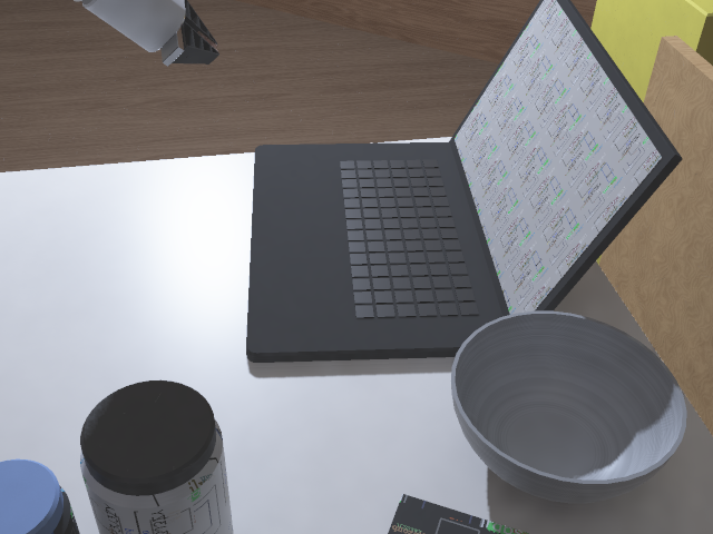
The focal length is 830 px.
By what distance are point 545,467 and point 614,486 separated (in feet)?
0.289

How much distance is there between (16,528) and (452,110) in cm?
243.0

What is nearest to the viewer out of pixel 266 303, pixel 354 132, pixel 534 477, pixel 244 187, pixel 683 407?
pixel 534 477

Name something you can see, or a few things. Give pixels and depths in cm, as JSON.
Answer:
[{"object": "bowl", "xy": [566, 405], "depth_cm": 67.7}, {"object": "jar", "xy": [155, 462], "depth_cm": 45.8}, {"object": "laptop", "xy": [453, 209], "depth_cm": 87.9}]

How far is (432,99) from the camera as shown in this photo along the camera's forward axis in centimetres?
278.4

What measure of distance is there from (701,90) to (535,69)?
22.4 centimetres

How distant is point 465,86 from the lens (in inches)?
112.81

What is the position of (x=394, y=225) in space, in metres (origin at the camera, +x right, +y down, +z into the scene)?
(0.039, -0.043, 0.853)

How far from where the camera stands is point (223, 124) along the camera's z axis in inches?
103.20

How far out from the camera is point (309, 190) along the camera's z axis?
0.899 metres

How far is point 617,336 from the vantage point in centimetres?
65.7

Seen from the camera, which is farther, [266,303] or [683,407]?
[266,303]

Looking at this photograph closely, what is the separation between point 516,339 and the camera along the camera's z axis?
677 millimetres

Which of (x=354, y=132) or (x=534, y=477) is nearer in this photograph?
(x=534, y=477)

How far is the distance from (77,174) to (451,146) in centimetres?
43.2

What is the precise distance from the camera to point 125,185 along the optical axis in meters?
0.919

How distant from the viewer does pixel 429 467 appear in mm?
634

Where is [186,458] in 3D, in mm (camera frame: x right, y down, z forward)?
(-95, 107, 460)
